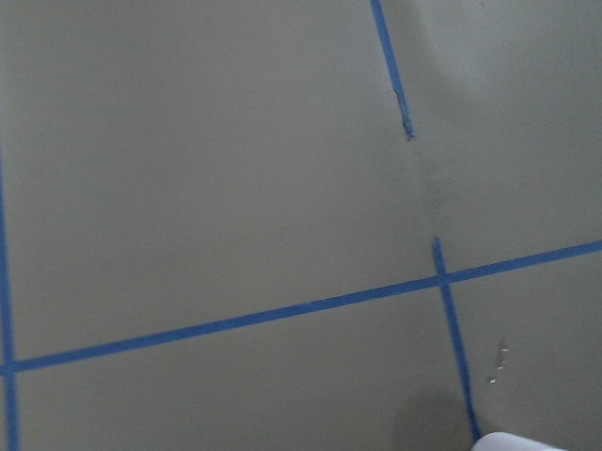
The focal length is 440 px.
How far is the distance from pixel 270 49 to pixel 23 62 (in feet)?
0.80

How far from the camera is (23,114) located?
0.42m

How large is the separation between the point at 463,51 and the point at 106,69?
0.37m

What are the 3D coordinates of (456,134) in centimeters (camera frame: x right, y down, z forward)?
(15.9, -9.6, 45.0)

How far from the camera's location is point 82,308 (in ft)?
1.29

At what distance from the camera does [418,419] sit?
1.313 ft

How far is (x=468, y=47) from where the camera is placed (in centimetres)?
46.7

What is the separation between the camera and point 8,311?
38.8 centimetres

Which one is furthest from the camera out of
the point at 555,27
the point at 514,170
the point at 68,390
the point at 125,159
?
the point at 555,27

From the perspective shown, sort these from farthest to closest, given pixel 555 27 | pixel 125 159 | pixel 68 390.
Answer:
pixel 555 27 > pixel 125 159 > pixel 68 390

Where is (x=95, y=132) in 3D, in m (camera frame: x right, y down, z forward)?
(-0.199, -0.093, 0.422)

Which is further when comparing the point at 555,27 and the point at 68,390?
the point at 555,27

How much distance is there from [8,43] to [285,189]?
310 mm

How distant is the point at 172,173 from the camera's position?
421 millimetres

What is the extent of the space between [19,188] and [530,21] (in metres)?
0.55

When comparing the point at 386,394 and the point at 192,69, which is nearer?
the point at 386,394

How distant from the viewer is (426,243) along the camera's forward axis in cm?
42.8

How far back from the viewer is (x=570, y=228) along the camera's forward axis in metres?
0.44

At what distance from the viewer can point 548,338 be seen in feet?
1.39

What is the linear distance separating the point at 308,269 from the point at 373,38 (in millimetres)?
253

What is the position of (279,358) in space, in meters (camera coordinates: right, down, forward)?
(-0.020, 0.119, 0.400)

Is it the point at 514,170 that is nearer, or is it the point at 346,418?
the point at 346,418

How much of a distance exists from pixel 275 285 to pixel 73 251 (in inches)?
7.37
